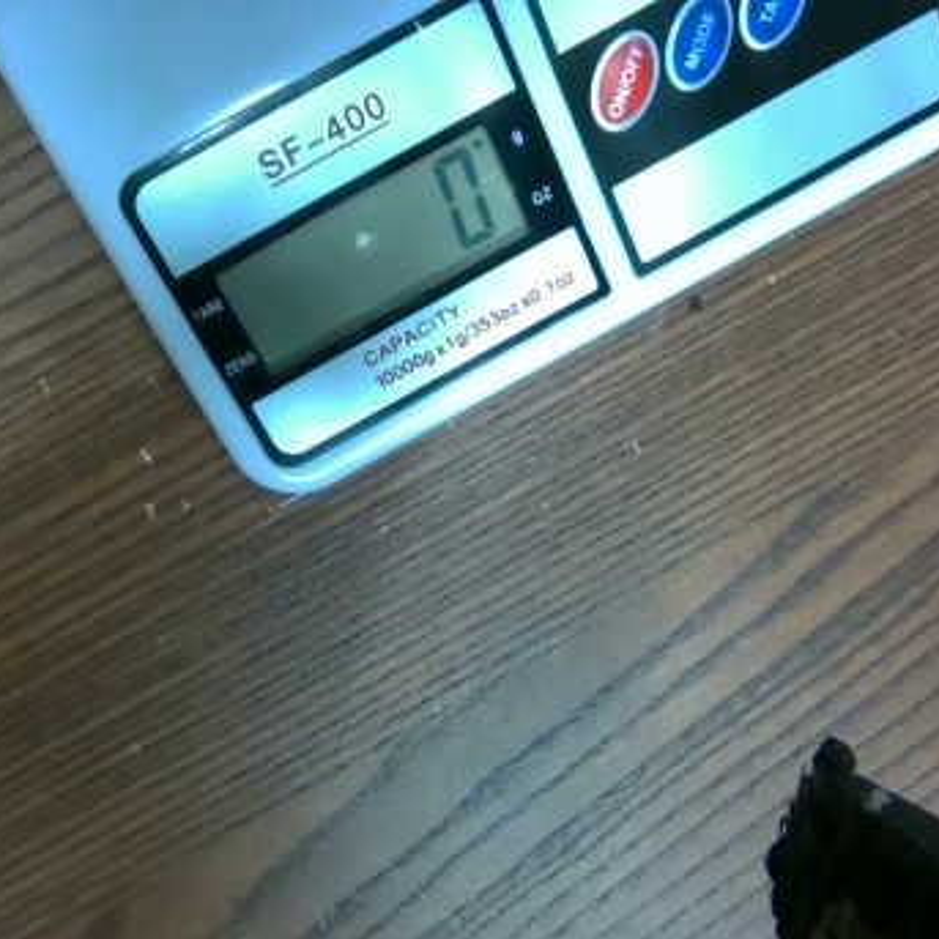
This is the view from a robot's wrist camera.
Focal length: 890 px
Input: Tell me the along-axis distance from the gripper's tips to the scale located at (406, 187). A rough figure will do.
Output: 8 centimetres more.
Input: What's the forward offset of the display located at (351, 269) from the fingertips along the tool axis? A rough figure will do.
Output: The display located at (351, 269) is 8 centimetres ahead.
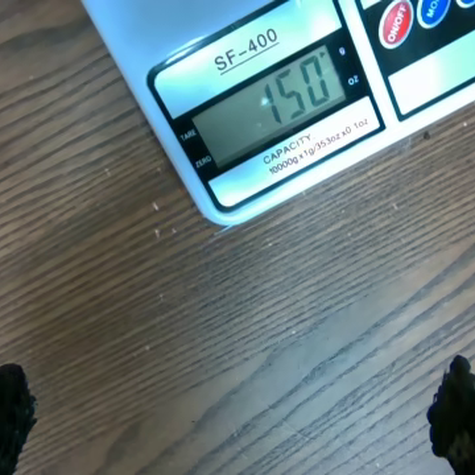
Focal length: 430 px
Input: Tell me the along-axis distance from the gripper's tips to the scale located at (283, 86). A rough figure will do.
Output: 8 centimetres more.
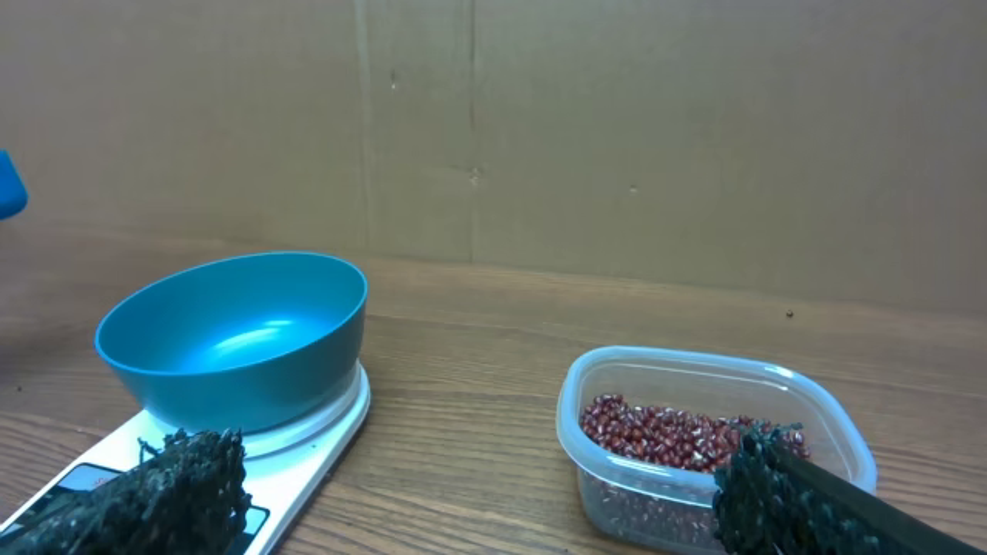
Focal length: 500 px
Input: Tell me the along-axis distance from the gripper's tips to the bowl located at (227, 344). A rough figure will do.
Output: 26 centimetres more.
